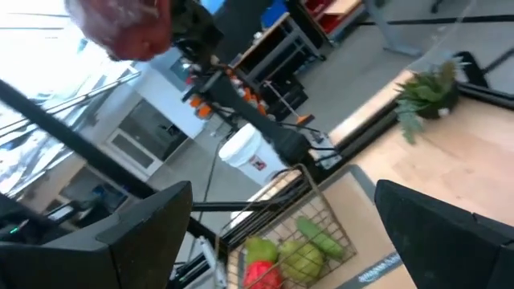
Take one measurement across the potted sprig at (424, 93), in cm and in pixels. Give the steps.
Actual size: about 10.2 cm
Edges: (411, 78), (443, 115)
Size in the image = sqrt((443 - 411)^2 + (115 - 78)^2) = 49 px
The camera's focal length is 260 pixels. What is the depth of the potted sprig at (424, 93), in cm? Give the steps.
Distance = focal length * actual size / size in the image = 260 * 10.2 / 49 = 54.1 cm
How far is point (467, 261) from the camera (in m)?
0.064
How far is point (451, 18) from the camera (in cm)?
233.3
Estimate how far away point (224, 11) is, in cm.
394.5
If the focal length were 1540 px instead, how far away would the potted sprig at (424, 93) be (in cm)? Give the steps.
Distance = focal length * actual size / size in the image = 1540 * 10.2 / 49 = 320.6 cm
